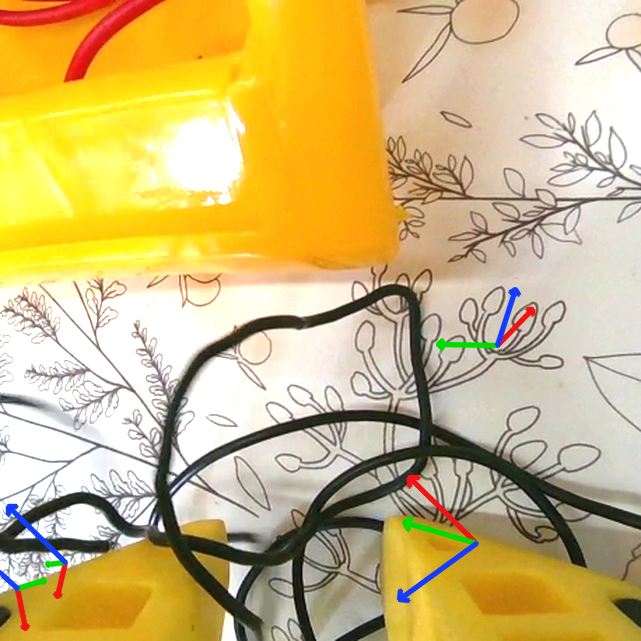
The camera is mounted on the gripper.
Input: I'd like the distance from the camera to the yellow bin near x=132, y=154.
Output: It's roughly 6.6 cm from the lens.
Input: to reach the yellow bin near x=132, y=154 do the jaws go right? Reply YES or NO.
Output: NO
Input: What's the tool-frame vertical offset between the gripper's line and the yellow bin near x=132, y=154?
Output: 6.4 cm up.
